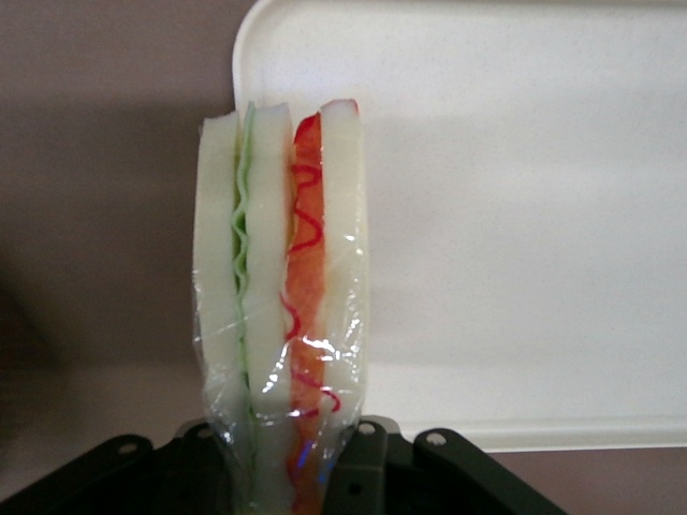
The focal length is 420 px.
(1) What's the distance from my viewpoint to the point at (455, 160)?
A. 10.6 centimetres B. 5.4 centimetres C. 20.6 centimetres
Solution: C
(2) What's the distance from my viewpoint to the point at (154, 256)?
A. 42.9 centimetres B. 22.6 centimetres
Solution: B
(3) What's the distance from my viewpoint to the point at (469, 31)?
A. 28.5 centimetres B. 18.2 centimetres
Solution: B
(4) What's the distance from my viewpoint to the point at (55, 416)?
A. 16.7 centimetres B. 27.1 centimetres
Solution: B
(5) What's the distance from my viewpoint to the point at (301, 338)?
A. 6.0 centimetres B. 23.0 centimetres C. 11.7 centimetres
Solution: C
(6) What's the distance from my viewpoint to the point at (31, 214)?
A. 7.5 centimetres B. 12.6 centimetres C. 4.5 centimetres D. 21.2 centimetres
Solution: D
